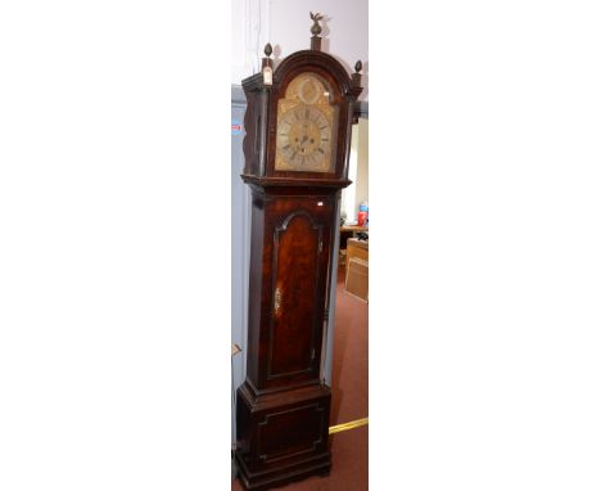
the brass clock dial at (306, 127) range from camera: 281.2 cm
